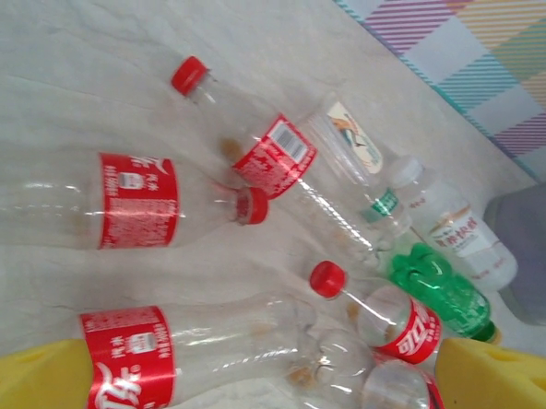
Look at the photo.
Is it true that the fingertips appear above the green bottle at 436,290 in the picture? no
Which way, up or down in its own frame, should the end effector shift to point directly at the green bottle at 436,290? down
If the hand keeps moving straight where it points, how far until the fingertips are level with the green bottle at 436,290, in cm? about 23.2 cm
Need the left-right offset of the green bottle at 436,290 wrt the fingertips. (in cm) right 18.0 cm
